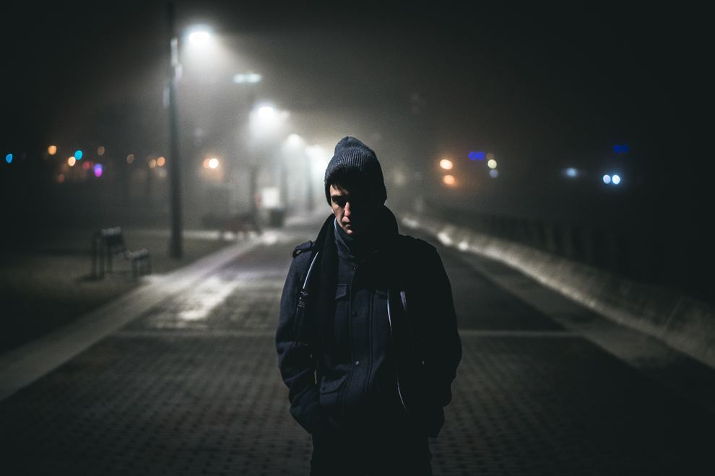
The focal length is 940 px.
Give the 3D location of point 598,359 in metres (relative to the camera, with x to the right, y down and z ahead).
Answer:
(2.75, 1.39, 10.72)

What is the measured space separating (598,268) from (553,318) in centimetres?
228

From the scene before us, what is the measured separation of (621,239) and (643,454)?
35.5 ft

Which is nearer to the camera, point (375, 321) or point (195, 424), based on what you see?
point (375, 321)

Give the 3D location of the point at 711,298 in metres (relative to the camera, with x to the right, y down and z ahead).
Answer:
(4.16, 0.71, 11.04)

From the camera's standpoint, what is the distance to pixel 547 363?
10500mm

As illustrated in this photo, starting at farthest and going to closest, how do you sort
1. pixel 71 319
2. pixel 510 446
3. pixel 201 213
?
pixel 201 213, pixel 71 319, pixel 510 446

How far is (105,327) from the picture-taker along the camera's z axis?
13.1m

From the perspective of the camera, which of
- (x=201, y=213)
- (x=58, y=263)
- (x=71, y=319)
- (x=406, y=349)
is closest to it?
(x=406, y=349)

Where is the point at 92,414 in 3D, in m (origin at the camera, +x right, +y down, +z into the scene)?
(-2.27, 1.51, 8.02)

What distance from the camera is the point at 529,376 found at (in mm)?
9688

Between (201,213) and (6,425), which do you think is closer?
(6,425)

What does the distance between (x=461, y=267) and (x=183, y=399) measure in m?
15.6

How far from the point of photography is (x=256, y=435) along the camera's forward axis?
730 cm

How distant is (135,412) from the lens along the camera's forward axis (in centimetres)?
812

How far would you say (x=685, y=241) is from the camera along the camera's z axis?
1634cm

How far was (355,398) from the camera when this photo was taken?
11.5ft

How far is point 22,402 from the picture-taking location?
27.8 feet

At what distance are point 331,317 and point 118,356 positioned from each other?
7.79 metres

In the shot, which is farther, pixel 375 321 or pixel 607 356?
pixel 607 356

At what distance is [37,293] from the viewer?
55.5 feet

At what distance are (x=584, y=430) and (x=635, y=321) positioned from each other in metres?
5.88

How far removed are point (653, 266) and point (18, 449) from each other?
1097 centimetres
